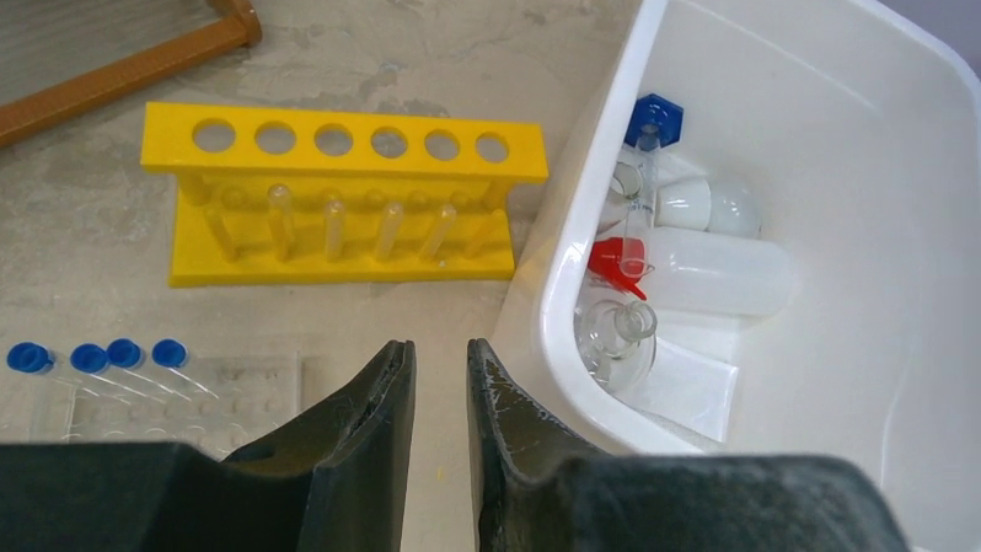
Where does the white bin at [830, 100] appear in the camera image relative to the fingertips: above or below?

above

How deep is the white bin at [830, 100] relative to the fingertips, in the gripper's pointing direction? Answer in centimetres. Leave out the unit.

26.3

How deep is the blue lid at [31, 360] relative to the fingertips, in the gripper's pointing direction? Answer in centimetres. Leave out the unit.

4.3

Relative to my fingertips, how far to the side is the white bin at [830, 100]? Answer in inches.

right: 10.8

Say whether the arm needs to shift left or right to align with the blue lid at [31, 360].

left

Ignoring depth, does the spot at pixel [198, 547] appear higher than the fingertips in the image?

no

